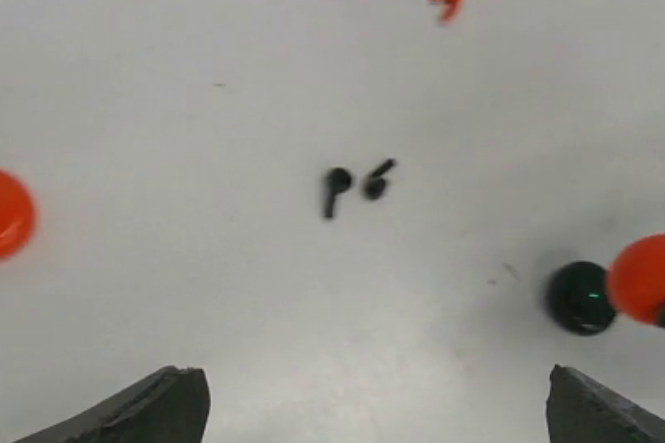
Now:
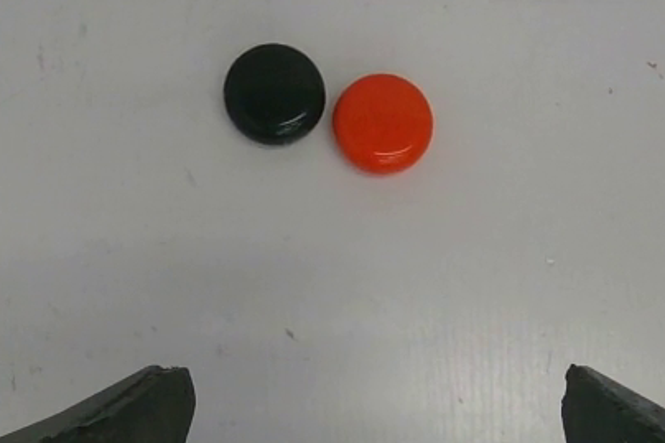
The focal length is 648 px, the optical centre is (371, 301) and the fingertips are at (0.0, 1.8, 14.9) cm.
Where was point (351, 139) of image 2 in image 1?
out of view
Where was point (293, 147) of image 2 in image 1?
out of view
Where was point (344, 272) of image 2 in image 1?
[0, 359]
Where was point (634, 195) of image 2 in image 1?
[243, 195]
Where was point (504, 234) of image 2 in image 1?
[141, 268]
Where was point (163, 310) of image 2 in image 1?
out of view
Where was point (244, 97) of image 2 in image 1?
out of view
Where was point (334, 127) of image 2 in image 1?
out of view
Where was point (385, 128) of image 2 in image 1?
out of view
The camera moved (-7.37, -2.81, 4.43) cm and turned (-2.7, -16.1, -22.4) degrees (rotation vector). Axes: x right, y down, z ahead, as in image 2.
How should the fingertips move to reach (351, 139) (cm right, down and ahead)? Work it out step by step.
Same point in image 1: out of view, so can't triangulate
Depth ≈ 30.7 cm
Right of the camera = (x - centre x) × depth / focal length = (351 - 371) × 30.7 / 648 = -0.9 cm
Down from the camera = (y - centre y) × depth / focal length = (139 - 301) × 30.7 / 648 = -7.7 cm
Offset = (right, down, depth) - fingertips = (-0.9, -7.7, 30.7) - (0.0, 1.8, 14.9) = (-0.9, -9.5, 15.8) cm
Would closing now pinch that exact spot? no
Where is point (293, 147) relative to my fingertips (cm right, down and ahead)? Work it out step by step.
Same point in image 1: out of view, so can't triangulate
Depth ≈ 32.3 cm
Right of the camera = (x - centre x) × depth / focal length = (293 - 371) × 32.3 / 648 = -3.9 cm
Down from the camera = (y - centre y) × depth / focal length = (147 - 301) × 32.3 / 648 = -7.7 cm
Offset = (right, down, depth) - fingertips = (-3.9, -7.7, 32.3) - (0.0, 1.8, 14.9) = (-3.9, -9.5, 17.4) cm
Would closing now pinch that exact spot? no
